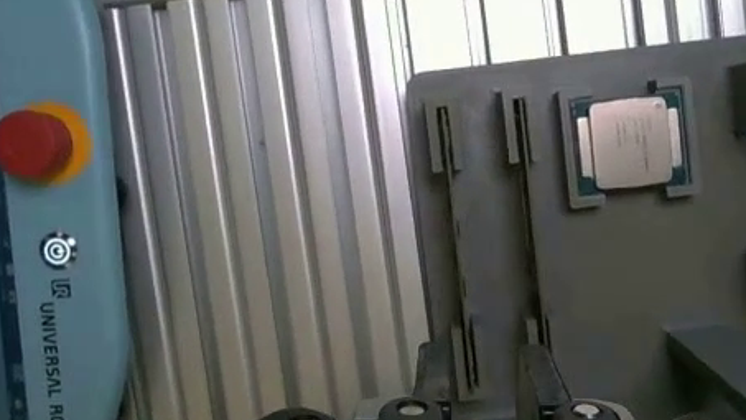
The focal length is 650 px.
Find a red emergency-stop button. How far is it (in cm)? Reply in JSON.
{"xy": [28, 140], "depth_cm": 27.6}
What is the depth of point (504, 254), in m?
0.329
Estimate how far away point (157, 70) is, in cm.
33.6
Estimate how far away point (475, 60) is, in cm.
33.5
